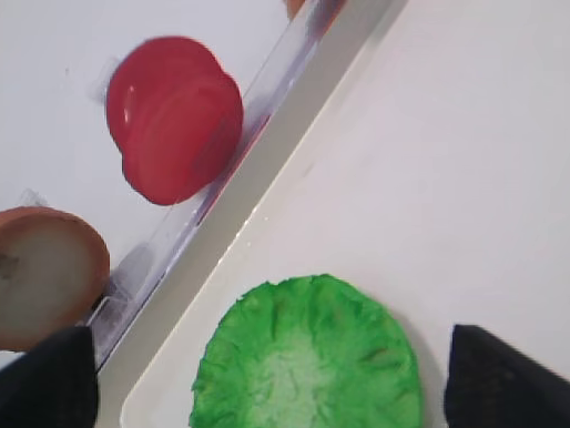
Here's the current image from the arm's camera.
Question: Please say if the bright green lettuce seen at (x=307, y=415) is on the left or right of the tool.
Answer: right

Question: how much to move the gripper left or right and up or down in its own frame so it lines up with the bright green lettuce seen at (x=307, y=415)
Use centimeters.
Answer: right: 1.7; down: 9.0

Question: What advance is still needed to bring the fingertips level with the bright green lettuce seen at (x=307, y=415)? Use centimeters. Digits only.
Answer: 9.3

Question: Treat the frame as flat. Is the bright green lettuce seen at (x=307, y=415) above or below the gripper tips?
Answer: below

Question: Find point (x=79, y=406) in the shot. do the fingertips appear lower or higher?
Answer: higher

